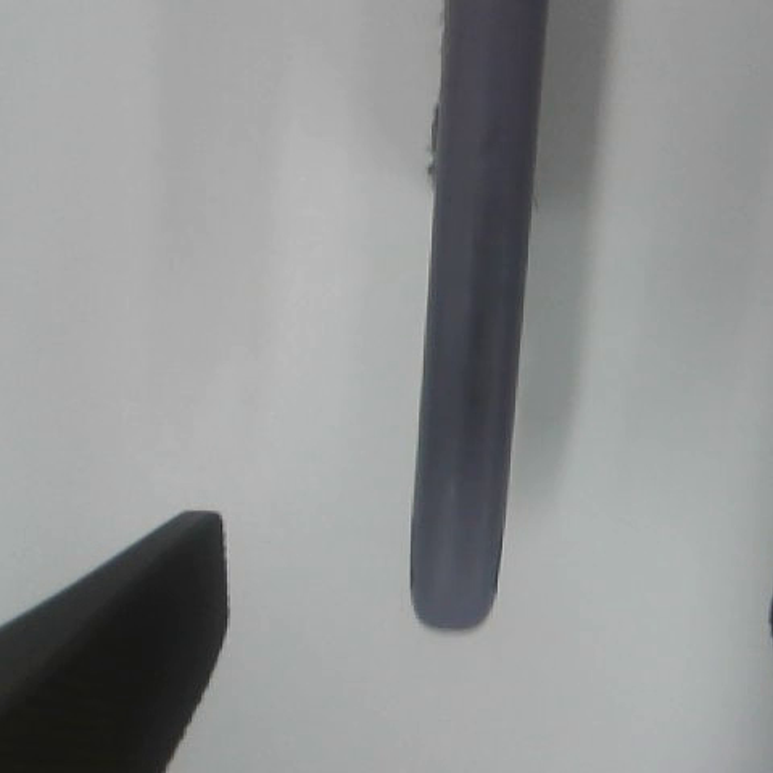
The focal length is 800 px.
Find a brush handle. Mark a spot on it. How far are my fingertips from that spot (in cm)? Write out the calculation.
Where the fingertips would meet: pixel (504, 568), depth ≈ 12.0 cm
Brush handle: pixel (493, 47), depth ≈ 21.7 cm
Ahead = object depth − fingertip depth = 21.7 − 12.0 = 9.7 cm
Right of the fingertips ≈ -0.3 cm
Down from the fingertips ≈ -11.5 cm
Total distance = √(ahead² + right² + down²) = √(9.7² + (-0.3)² + (-11.5)²) = 15.0 cm
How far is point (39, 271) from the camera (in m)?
0.322
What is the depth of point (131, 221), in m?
0.323
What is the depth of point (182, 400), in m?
0.329
